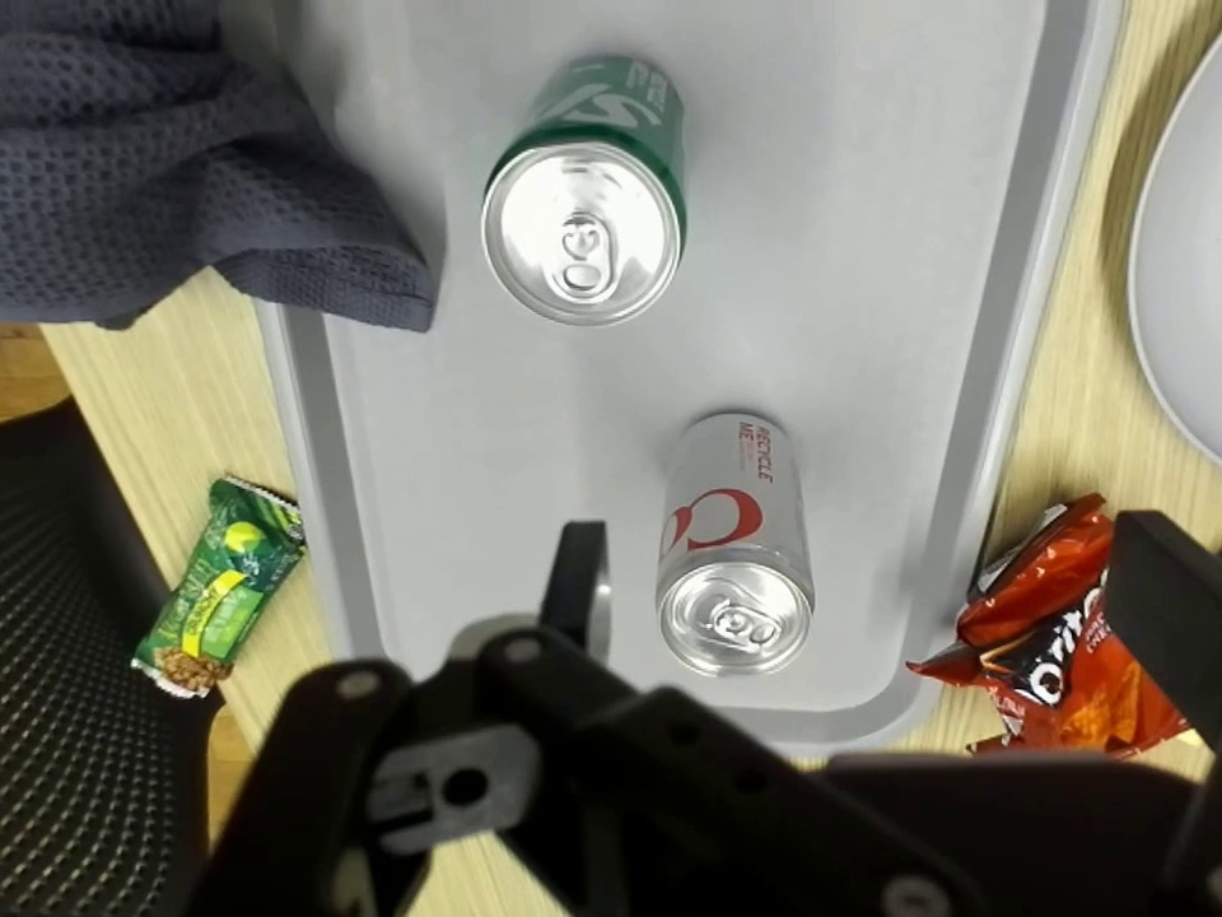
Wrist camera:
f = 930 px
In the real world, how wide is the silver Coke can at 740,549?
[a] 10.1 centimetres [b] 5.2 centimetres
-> b
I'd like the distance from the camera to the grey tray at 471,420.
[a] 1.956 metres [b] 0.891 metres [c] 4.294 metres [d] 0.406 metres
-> d
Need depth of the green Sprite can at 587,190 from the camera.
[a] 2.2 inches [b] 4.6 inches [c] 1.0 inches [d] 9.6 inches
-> d
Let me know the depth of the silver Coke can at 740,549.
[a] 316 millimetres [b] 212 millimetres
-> a
